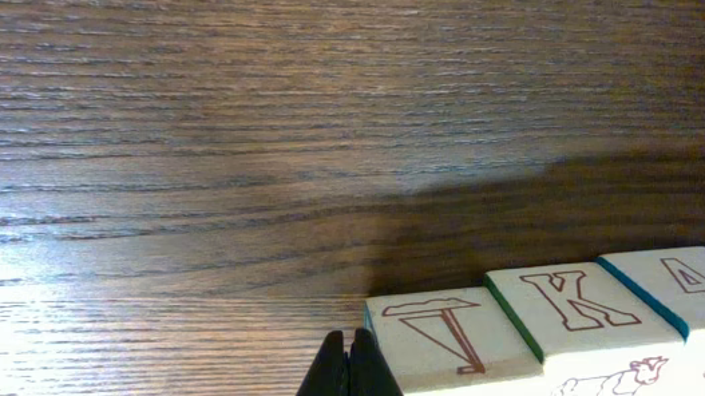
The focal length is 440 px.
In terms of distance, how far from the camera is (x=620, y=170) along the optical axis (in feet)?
0.343

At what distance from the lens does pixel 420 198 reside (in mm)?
99

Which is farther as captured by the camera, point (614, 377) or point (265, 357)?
point (265, 357)

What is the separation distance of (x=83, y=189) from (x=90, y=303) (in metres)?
0.027

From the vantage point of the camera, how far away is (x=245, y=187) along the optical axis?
0.092 metres

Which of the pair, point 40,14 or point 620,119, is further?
point 620,119

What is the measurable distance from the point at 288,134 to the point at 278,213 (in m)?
0.018

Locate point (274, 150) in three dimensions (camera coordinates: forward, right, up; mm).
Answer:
(90, -16, 10)

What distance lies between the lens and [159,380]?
0.353ft

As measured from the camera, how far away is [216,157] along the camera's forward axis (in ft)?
0.290

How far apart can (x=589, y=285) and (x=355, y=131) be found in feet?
0.217

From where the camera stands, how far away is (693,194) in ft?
0.363

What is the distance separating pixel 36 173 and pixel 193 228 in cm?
3.1

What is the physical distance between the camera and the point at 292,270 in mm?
101

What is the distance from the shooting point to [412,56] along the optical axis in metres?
0.087

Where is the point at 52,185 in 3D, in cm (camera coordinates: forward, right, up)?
(8.6, -5.9, 0.3)

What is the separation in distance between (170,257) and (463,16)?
0.079 metres

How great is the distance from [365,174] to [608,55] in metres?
0.058

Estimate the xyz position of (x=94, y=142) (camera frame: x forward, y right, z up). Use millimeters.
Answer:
(84, -50, 11)

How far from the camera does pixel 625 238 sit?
4.44 inches
